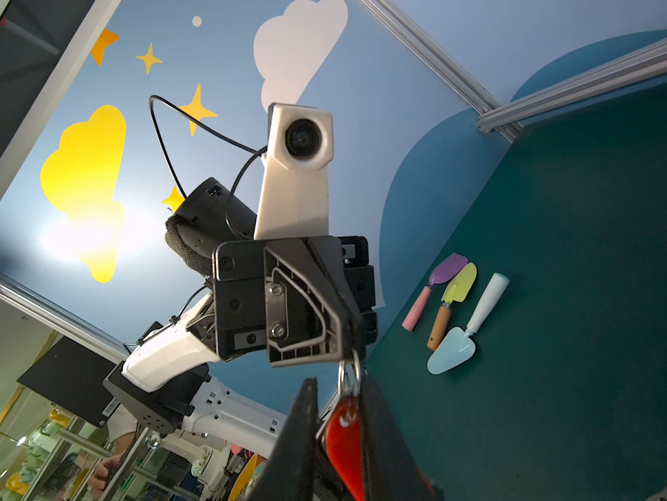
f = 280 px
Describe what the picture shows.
A white and black robot arm works beside a dark green surface with small colourful tools on it, in front of a blue wall decorated with clouds and stars.
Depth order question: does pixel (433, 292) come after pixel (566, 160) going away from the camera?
Yes
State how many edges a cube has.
12 edges
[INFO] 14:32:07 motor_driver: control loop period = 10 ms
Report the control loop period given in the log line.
10 ms
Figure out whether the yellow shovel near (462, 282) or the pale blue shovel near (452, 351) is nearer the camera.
The pale blue shovel
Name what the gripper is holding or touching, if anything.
A red object with a metal loop
